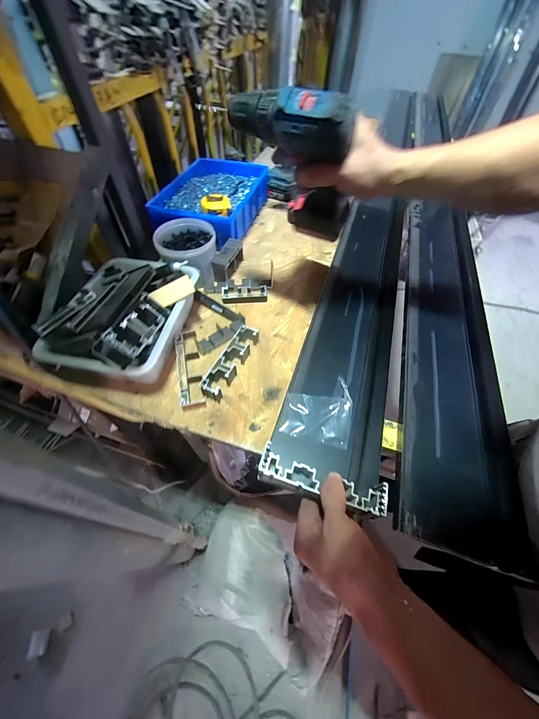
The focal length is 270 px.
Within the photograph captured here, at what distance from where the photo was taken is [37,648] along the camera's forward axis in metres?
0.87

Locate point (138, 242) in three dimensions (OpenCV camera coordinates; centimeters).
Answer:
(-26.6, -23.8, 54.7)

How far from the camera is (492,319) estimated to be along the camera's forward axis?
2.02m

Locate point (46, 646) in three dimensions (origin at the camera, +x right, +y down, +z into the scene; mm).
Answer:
(-728, 936, 875)

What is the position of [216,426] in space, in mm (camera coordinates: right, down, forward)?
(-78, 98, 391)

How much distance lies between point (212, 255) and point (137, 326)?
23.7cm

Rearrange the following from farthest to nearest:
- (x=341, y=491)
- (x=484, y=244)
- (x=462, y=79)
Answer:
(x=484, y=244) → (x=462, y=79) → (x=341, y=491)

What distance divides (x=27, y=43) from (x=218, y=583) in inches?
52.00

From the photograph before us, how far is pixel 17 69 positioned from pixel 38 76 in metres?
0.10

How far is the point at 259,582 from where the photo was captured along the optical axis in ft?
2.66

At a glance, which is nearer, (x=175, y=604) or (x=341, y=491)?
(x=341, y=491)

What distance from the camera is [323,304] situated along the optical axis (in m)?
0.53

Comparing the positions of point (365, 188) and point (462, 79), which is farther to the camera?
point (462, 79)

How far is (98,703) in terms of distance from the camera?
2.729 feet

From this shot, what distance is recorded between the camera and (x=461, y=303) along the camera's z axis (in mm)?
547

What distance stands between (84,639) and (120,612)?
119 millimetres

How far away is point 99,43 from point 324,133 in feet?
1.79

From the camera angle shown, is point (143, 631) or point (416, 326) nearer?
point (416, 326)

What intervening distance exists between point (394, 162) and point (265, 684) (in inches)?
57.07

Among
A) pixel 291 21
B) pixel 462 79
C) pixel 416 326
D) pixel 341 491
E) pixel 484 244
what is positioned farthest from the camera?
pixel 484 244

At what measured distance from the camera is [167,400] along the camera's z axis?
417 mm

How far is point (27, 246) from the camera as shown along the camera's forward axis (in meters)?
0.41

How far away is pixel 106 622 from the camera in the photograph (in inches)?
36.27
